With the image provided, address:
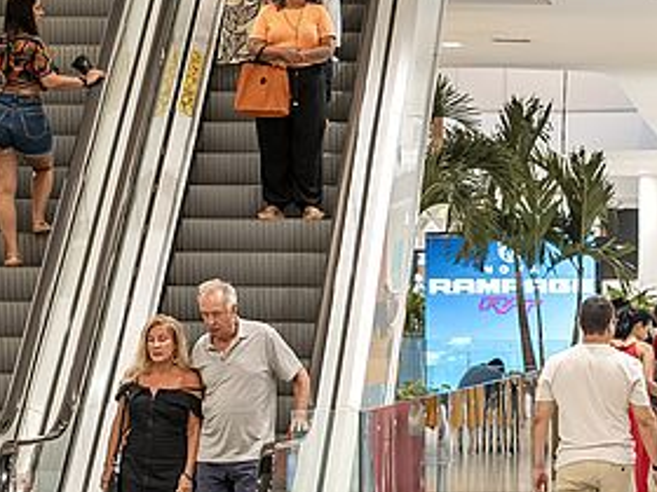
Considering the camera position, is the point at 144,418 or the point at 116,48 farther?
the point at 116,48

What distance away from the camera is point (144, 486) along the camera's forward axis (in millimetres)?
11660

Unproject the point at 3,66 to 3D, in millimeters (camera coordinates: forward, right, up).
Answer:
(13757, -1693, 935)

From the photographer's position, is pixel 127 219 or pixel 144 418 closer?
pixel 144 418

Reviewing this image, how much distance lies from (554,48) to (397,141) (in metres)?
10.6

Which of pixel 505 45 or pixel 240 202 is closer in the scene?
pixel 240 202

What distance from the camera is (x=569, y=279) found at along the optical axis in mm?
24980

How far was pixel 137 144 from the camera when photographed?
46.2 ft

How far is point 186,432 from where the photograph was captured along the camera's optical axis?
11.6 meters

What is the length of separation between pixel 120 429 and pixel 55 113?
3767 millimetres

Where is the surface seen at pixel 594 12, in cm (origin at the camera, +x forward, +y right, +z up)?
(2207, 223, 196)

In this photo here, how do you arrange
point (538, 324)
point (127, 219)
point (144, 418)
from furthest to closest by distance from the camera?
point (538, 324) → point (127, 219) → point (144, 418)

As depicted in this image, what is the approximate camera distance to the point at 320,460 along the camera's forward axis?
452 inches

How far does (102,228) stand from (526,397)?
20.1 feet

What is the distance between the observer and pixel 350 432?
11518 mm

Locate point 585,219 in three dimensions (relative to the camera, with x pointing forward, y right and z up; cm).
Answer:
(2466, 240, 25)

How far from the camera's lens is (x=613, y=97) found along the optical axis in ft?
155

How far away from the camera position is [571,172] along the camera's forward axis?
82.3 ft

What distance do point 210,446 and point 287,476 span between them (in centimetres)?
45

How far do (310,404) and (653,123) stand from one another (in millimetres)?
24874

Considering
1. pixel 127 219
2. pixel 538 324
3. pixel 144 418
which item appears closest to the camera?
pixel 144 418

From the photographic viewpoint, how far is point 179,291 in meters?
13.9

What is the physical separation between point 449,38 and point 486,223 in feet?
5.98
